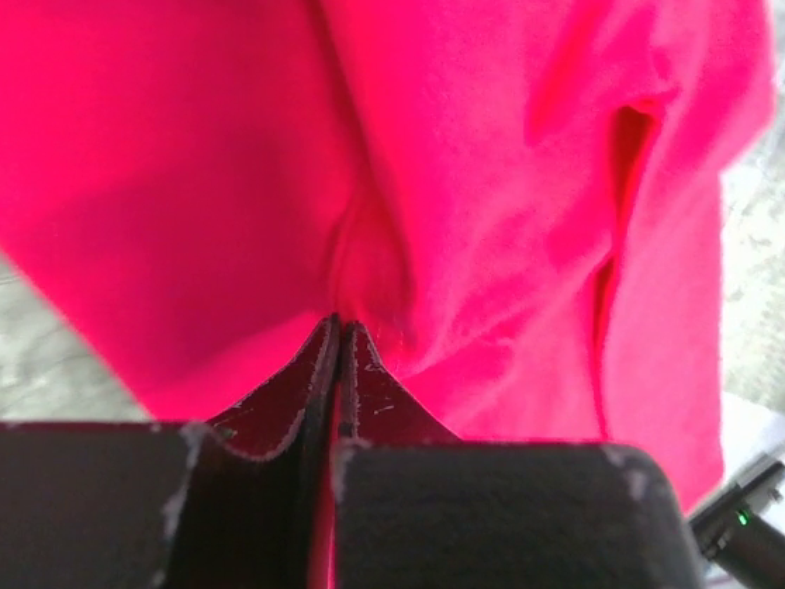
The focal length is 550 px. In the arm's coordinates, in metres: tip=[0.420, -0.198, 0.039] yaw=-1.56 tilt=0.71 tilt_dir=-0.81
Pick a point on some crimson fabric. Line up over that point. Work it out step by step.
Crimson fabric: pixel (450, 137)
Spot straight below the gripper: (313, 305)
Gap right in the image: about 0.027 m
Gap up in the image: about 0.052 m
Image right, in the arm's axes = (cos(yaw), sin(yaw)) = (cos(-1.56), sin(-1.56)) = (0.011, -1.000)
Image up, in the arm's axes = (-sin(yaw), cos(yaw)) = (1.000, 0.011)
Move = gap right * image right + gap up * image up = 0.027 * (0.011, -1.000) + 0.052 * (1.000, 0.011) = (0.052, -0.026) m
Goal = tip + move = (0.420, -0.198) + (0.052, -0.026) = (0.472, -0.224) m
Length of the move = sqrt(0.052^2 + (-0.026)^2) = 0.058 m
Lined up to begin with (within 0.02 m)? 0.058 >= 0.02, so no
